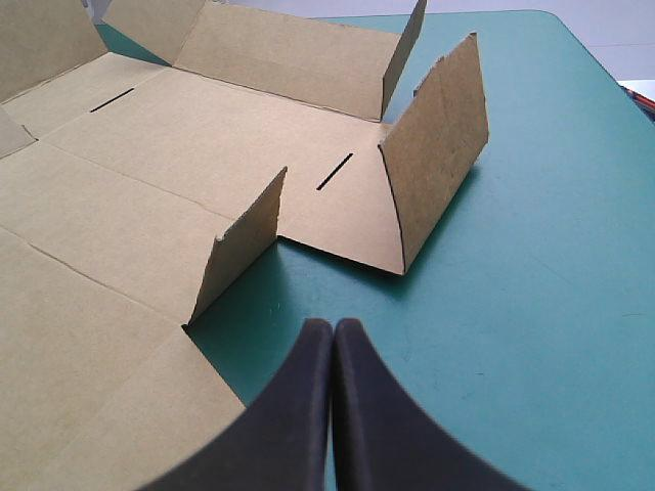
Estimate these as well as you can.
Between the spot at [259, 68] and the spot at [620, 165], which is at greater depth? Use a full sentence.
Comparing the spot at [259, 68] with the spot at [620, 165], the object at greater depth is the spot at [259, 68].
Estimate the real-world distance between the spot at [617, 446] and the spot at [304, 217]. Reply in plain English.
Straight-line distance, the spot at [617, 446] to the spot at [304, 217]: 0.245 metres.
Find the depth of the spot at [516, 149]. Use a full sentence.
The camera sees the spot at [516, 149] at a depth of 0.462 metres.
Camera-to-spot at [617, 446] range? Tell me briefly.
The spot at [617, 446] is at a depth of 0.262 metres.
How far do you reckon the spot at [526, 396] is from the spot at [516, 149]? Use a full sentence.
The distance separating the spot at [526, 396] and the spot at [516, 149] is roughly 0.249 metres.
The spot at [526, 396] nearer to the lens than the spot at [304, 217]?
Yes.
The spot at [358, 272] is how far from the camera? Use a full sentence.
The z-distance from the camera to the spot at [358, 272] is 0.353 metres.
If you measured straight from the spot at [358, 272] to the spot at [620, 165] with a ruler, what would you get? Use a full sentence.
The segment joining the spot at [358, 272] and the spot at [620, 165] has a length of 0.264 metres.
